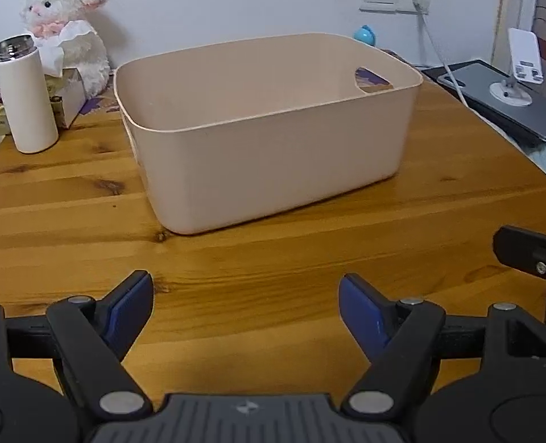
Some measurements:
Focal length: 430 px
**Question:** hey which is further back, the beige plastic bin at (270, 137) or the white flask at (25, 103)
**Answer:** white flask

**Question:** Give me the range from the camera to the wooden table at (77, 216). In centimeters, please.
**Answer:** 40.4

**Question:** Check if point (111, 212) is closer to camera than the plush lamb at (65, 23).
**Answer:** Yes.

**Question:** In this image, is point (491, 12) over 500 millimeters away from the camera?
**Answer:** Yes.

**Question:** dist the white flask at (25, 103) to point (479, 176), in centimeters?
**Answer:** 56.9

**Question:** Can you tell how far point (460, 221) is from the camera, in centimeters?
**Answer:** 40.5

